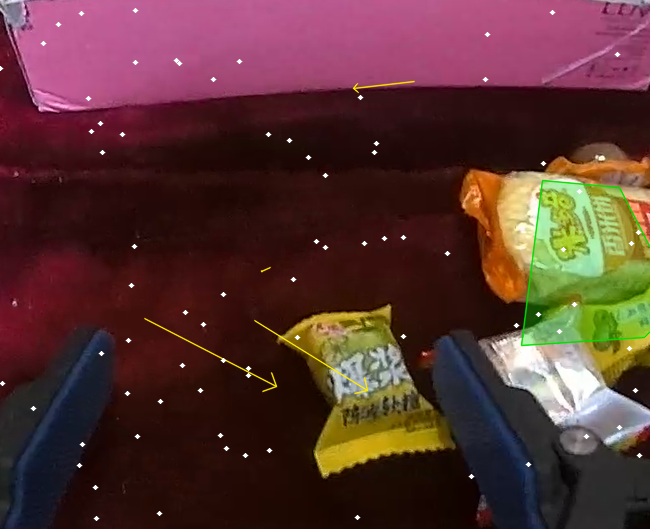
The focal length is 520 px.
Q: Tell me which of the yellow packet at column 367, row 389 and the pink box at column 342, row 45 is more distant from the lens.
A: The pink box
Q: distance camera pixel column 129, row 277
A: 139 mm
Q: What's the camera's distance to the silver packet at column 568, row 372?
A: 109 mm
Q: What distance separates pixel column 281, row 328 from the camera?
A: 139 mm
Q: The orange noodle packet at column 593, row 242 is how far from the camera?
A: 138 mm
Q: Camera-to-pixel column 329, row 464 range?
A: 112 mm
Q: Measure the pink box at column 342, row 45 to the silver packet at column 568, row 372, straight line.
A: 119 mm
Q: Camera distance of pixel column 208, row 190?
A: 154 mm
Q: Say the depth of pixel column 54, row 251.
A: 137 mm
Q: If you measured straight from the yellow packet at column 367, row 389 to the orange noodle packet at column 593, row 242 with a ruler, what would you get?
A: 80 mm
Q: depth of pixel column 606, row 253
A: 136 mm
